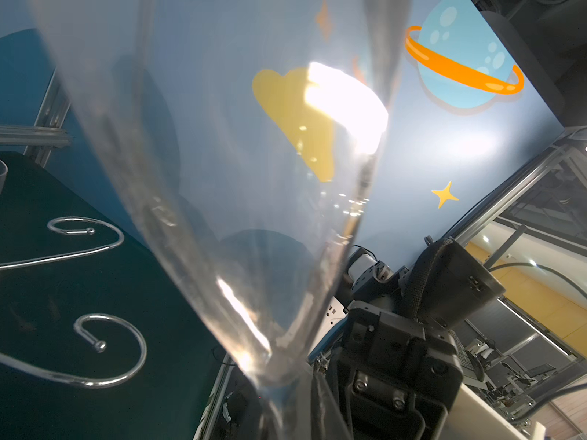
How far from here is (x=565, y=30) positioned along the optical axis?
7.059ft

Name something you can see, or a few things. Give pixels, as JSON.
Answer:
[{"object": "bowl", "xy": [248, 191]}]

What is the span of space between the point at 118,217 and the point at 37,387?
477 millimetres

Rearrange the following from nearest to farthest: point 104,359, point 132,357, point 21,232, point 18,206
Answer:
point 104,359, point 132,357, point 21,232, point 18,206

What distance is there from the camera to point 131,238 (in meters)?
0.693

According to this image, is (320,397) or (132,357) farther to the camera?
(132,357)

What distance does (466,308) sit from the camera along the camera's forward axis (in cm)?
19.7

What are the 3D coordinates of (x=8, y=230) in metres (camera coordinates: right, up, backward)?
(-0.563, -0.018, -0.480)

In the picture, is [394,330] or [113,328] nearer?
[394,330]

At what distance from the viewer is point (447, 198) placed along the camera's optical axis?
2.295 ft

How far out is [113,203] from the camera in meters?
0.720

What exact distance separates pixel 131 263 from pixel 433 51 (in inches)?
34.49

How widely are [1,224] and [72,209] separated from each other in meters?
0.149

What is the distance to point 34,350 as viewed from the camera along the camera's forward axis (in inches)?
14.38

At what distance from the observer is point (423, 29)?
0.608 m

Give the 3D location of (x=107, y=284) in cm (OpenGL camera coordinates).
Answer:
(-41.6, -13.5, -53.6)

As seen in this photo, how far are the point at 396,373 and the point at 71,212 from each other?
0.785m

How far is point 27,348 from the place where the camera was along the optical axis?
1.183ft
